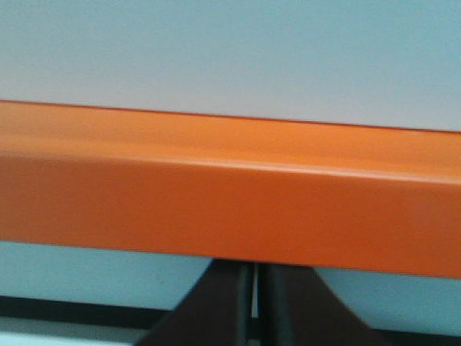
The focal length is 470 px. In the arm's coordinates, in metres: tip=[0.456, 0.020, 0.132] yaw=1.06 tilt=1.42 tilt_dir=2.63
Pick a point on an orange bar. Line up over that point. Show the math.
Orange bar: at (456, 206)
Going straight down, the gripper lands at: (260, 258)
Gap right in the picture ≈ 0.034 m
Gap up in the picture ≈ -0.020 m, after correcting for the viewing angle (in raw pixels, the point is above the landing spot)
Picture right, in the arm's axes = (cos(yaw), sin(yaw)) = (cos(1.06), sin(1.06)) = (0.489, 0.872)
Picture up, in the arm's axes = (-sin(yaw), cos(yaw)) = (-0.872, 0.489)
Move = gap right × picture right + gap up × picture up = 0.034 × (0.489, 0.872) + (-0.020) × (-0.872, 0.489) = (0.034, 0.020) m
Target = tip + move = (0.456, 0.020) + (0.034, 0.020) = (0.490, 0.040) m
Length of the move = √(0.034² + 0.020²) = 0.039 m
Lined up before the move (within 0.02 m)? 0.039 ≥ 0.02, so no
